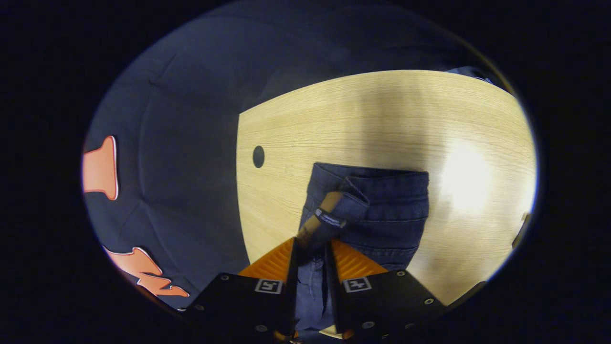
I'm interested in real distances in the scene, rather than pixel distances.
Measured point to point, the point at (202, 121) and the point at (374, 121) are 16.1 inches apart.
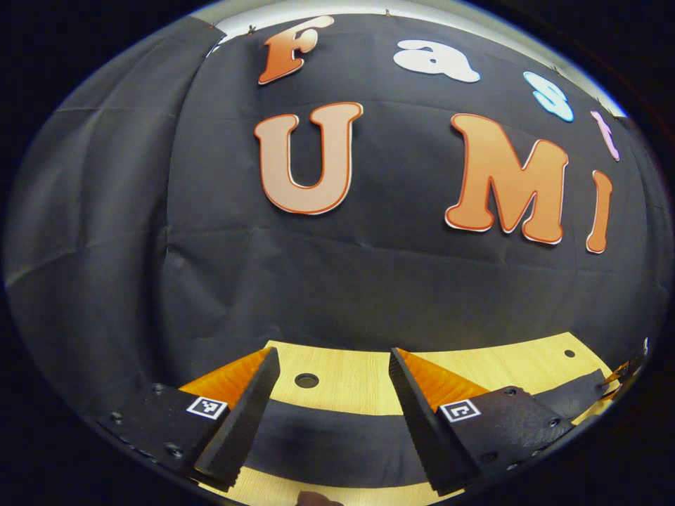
Measured point to point, the point at (299, 94) and the point at (143, 248) are 23.2 inches apart.
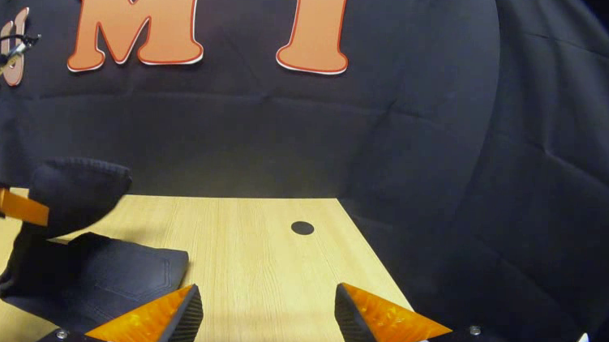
Measured point to point, the point at (195, 160) and the point at (212, 232) are 8.1 inches apart.
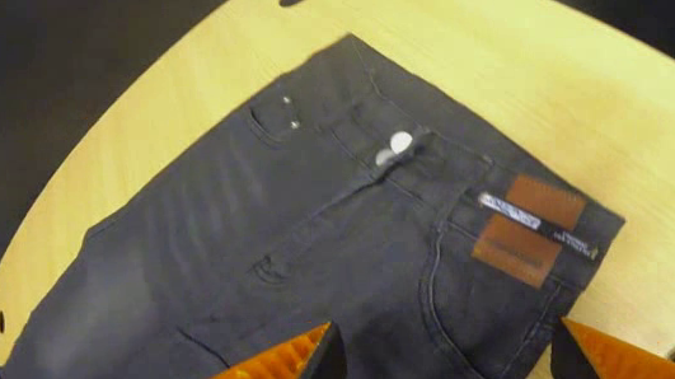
Measured point to point, the point at (450, 80) and the point at (520, 229) are 6.5 inches apart.
